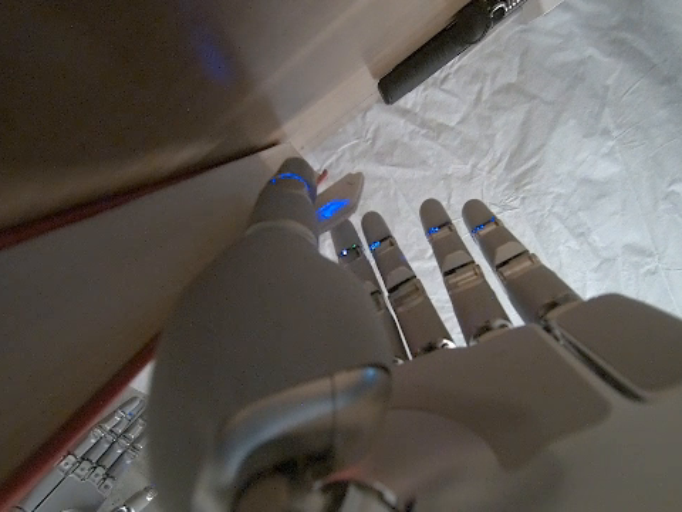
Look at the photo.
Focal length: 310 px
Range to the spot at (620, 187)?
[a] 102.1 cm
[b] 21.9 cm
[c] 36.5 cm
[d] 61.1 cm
[d]
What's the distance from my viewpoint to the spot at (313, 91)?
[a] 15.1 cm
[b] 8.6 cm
[a]
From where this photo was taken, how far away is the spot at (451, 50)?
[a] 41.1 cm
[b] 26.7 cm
[b]
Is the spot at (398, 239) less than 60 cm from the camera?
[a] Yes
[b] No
[b]
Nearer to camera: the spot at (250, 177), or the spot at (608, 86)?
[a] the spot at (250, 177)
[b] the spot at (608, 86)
[a]
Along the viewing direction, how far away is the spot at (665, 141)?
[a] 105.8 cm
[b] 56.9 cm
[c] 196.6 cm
[b]
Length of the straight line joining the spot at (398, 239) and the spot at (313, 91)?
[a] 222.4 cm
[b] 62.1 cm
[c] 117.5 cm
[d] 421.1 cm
[b]
